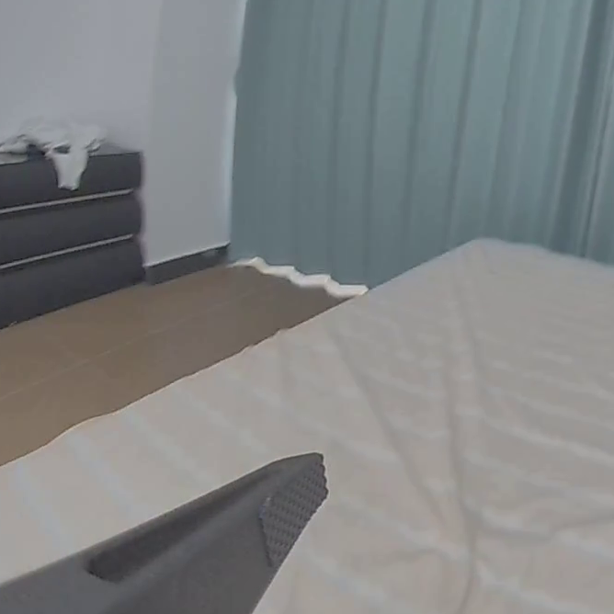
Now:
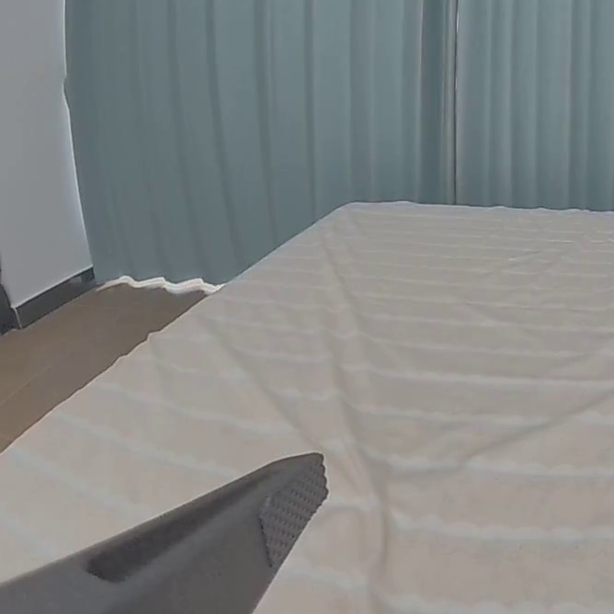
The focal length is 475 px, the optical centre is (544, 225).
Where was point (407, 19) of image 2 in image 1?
[564, 70]
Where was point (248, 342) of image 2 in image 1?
[369, 362]
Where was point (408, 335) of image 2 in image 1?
[521, 389]
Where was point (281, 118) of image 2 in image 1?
[430, 144]
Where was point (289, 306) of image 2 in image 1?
[412, 333]
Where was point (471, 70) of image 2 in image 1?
out of view
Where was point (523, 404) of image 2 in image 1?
out of view
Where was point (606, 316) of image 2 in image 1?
out of view
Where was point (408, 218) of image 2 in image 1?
[536, 264]
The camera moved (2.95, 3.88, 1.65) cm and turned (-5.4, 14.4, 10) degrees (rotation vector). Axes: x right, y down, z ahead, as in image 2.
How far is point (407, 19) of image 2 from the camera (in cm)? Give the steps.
Match in image 1: (564, 70)
Lens distortion: too large to triangulate
Depth ≈ 152.6 cm
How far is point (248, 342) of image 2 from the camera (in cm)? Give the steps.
Match in image 1: (369, 362)
Lens distortion: too large to triangulate
Depth ≈ 62.2 cm
